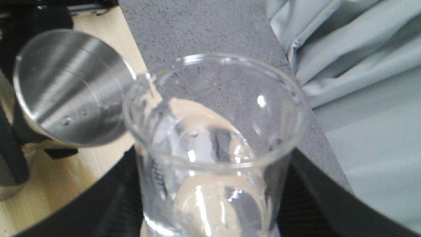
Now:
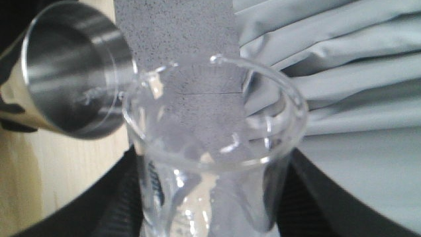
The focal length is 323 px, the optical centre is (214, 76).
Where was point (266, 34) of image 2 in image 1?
out of view
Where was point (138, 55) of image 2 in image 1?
[166, 61]
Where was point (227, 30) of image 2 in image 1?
[250, 8]
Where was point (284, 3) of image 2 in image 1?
out of view
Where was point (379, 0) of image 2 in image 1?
out of view
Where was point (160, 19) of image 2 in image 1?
[178, 21]
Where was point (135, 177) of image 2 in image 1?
on the gripper
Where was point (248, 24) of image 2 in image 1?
out of view
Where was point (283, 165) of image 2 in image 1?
on the gripper
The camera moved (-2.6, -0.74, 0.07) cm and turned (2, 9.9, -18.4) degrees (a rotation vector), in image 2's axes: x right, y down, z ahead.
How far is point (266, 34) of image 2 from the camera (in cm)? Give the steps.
In image 1: out of view, so can't triangulate
Depth ~ 58.7 cm
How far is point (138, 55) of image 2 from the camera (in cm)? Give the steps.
In image 1: (166, 61)
Lens distortion: small
Corrected for the turn = (166, 61) rotated by (-2, -9.9, 18.4) degrees = (114, 48)
Parallax in x = 114 - 138 = -24 px
Pixels from centre = 114 - 214 = -100 px
Depth = (focal length * move right - pixels from centre * move ahead) / parallax = (323 * (-2.6) - (-100) * 0.07) / (-24) = (-839.8 - (-7)) / (-24) = -832.8 / (-24) = 34.7 cm
